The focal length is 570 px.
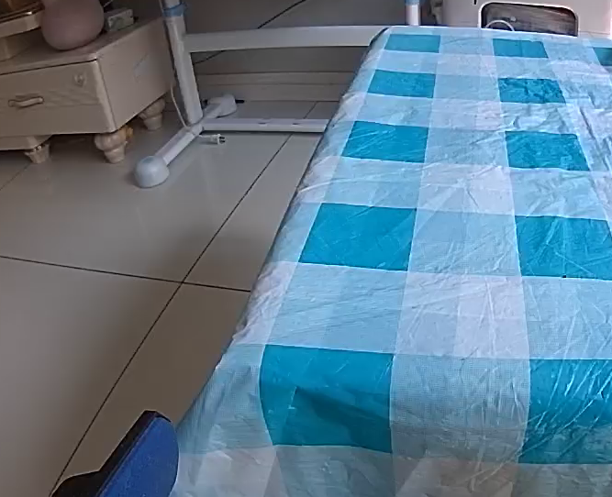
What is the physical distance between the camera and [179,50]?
1332 mm

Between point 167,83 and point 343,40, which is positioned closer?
point 343,40

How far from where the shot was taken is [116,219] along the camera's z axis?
1.195 meters

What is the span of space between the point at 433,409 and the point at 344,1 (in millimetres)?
1284

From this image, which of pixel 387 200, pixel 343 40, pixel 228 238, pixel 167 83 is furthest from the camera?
pixel 167 83

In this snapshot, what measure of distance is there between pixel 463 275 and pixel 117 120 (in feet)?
4.117

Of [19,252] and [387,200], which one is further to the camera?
[19,252]

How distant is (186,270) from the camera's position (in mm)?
1021

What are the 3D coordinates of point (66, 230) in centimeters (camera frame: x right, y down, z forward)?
(-53.9, -4.1, 118.8)

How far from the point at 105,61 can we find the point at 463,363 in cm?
126.0

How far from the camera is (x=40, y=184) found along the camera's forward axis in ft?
4.551

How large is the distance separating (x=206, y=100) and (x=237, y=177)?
45.0 cm

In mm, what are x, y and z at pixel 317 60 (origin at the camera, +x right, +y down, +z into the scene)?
(23, -510, 1486)

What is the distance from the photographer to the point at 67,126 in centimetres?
136.2

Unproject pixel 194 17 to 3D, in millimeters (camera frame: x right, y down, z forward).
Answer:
(-329, -639, 1472)

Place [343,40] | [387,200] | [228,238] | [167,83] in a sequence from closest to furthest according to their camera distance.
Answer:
[387,200] → [228,238] → [343,40] → [167,83]

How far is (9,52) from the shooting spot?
1343 mm

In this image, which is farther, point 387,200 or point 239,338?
point 387,200

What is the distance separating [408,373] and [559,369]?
6.1 centimetres

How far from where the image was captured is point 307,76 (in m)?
1.519

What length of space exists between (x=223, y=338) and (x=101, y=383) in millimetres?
210

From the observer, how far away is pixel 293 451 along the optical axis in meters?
0.247

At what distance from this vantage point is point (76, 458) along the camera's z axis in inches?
28.33
